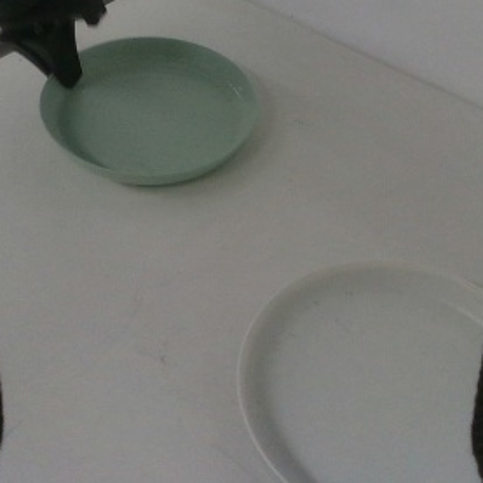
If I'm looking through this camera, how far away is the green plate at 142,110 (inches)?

27

